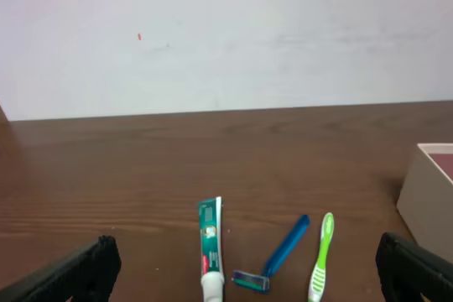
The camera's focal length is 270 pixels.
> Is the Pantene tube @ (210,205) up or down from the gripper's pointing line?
down
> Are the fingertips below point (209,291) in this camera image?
no
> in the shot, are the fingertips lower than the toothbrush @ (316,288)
no
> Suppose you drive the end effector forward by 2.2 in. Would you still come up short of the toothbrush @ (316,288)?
yes
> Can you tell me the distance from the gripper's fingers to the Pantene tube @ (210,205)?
249 mm
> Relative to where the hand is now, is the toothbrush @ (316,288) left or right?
right
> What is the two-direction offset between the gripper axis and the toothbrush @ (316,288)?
right: 69 mm / down: 147 mm
